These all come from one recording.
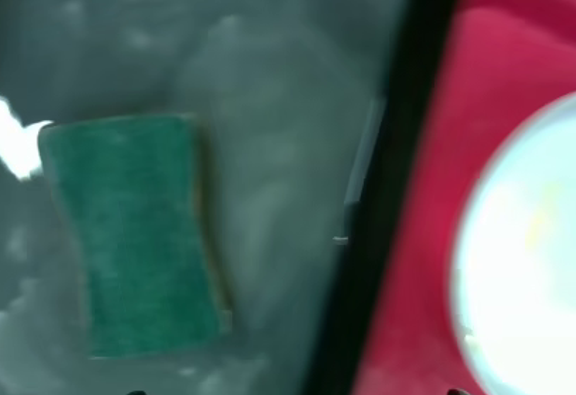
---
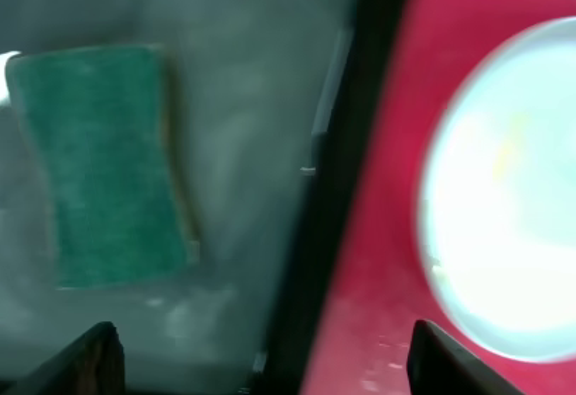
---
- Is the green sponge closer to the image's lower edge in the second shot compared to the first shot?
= no
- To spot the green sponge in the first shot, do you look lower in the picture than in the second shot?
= yes
